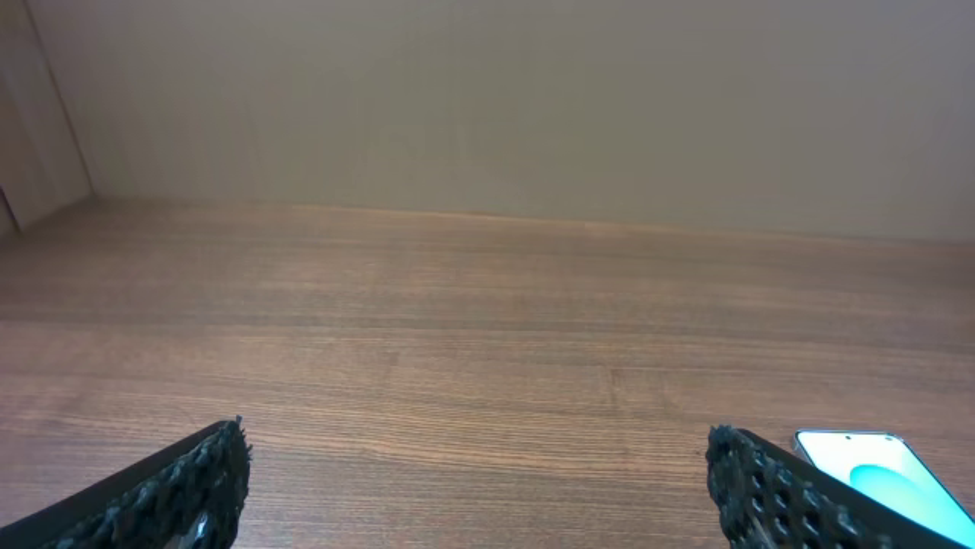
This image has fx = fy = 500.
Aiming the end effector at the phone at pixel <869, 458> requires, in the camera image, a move down.
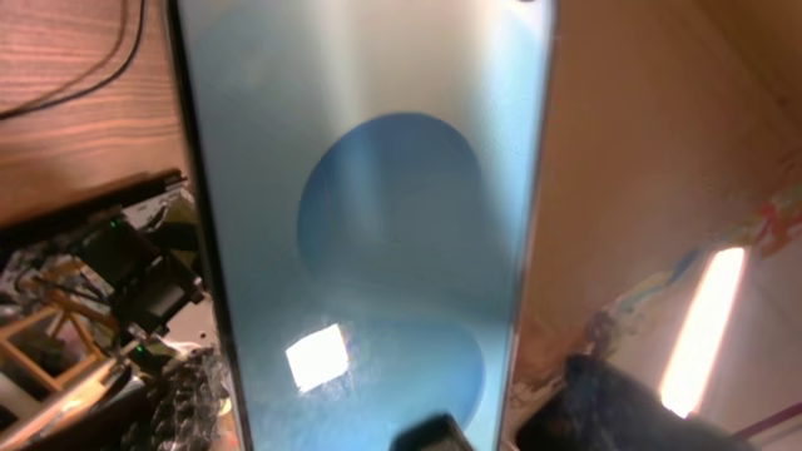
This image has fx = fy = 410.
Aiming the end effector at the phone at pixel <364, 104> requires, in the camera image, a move up.
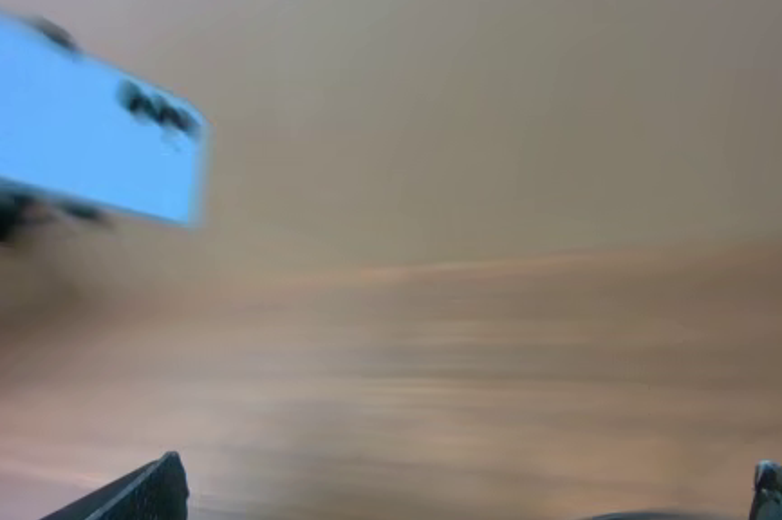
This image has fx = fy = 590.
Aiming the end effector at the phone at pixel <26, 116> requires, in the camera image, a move up.
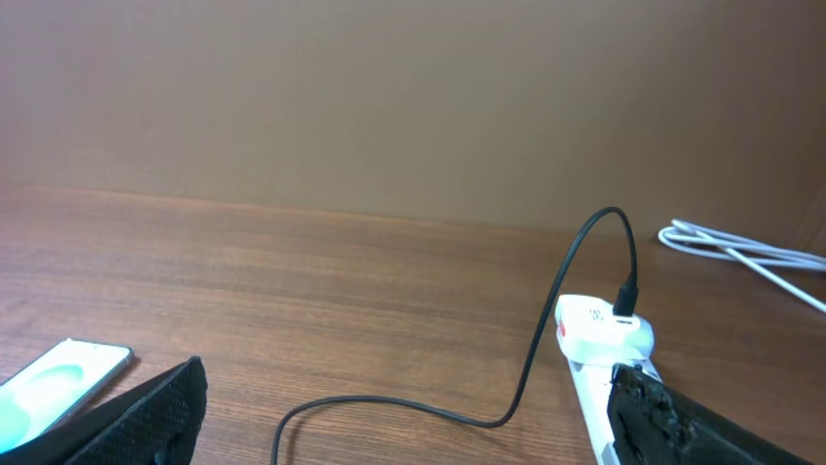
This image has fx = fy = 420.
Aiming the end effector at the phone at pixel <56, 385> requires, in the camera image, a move down.
